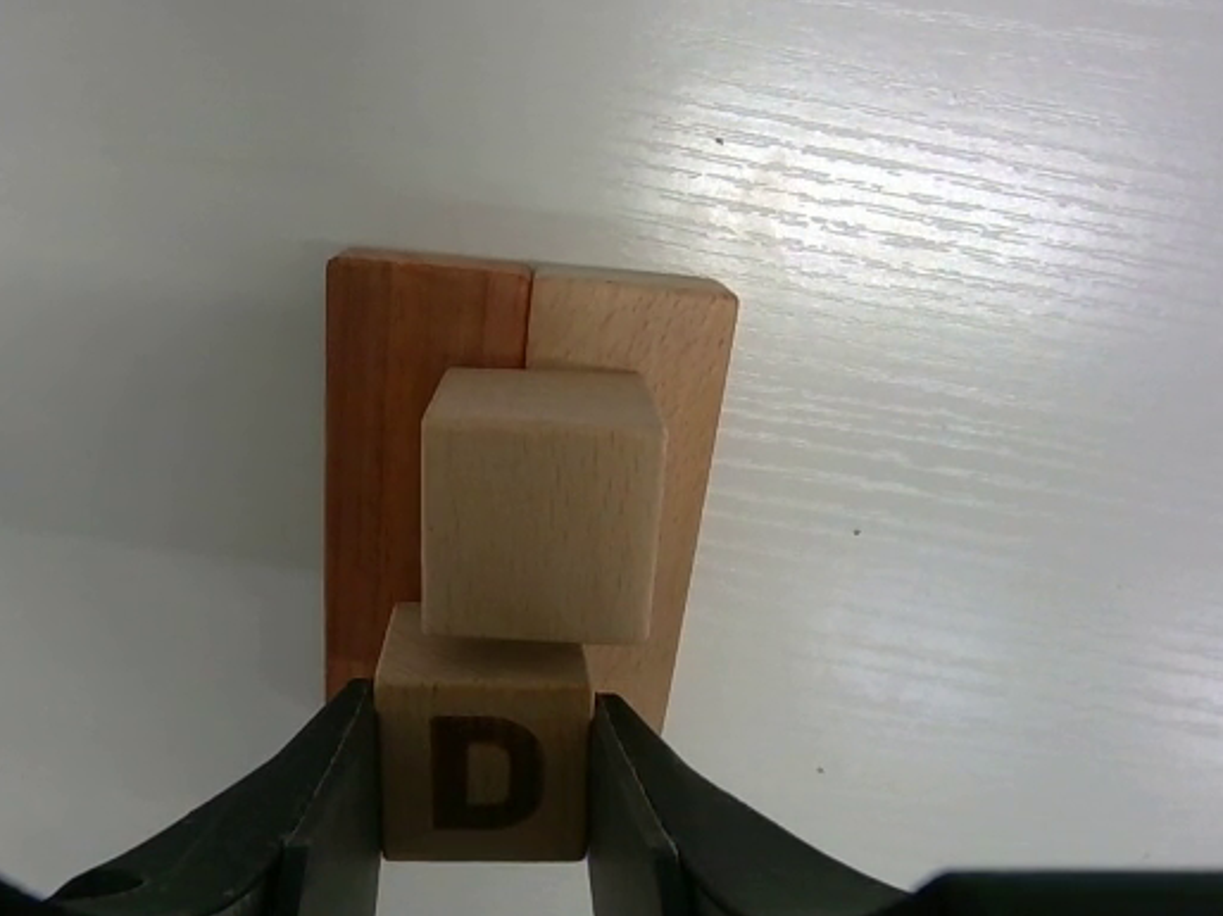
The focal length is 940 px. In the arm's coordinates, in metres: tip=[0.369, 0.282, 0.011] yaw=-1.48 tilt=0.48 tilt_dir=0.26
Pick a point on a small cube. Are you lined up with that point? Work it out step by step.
Small cube: pixel (541, 458)
Spot straight below the gripper: (480, 711)
Gap right in the picture: about 0.009 m
Gap up in the picture: about 0.046 m
Picture right, in the arm's axes = (cos(yaw), sin(yaw)) = (cos(-1.48), sin(-1.48)) = (0.091, -0.996)
Picture up, in the arm's axes = (-sin(yaw), cos(yaw)) = (0.996, 0.091)
Move = gap right * picture right + gap up * picture up = 0.009 * (0.091, -0.996) + 0.046 * (0.996, 0.091) = (0.047, -0.005) m
Target = tip + move = (0.369, 0.282) + (0.047, -0.005) = (0.416, 0.277) m
Distance to move = sqrt(0.047^2 + (-0.005)^2) = 0.047 m
Lined up (within 0.02 m)? 0.047 >= 0.02, so no
